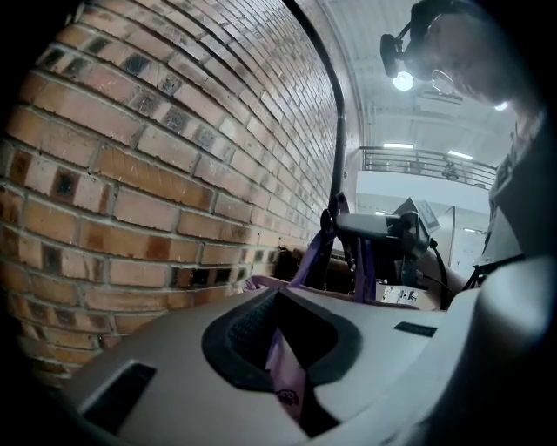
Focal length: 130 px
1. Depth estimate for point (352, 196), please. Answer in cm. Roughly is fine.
244 cm
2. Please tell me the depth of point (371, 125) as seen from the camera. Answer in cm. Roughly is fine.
365 cm
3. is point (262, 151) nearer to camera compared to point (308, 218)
yes
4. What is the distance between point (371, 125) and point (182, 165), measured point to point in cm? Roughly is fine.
612 cm
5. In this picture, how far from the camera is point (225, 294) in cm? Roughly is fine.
35 cm
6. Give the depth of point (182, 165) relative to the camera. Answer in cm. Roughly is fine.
21 cm
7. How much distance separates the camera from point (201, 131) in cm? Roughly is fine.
22 cm
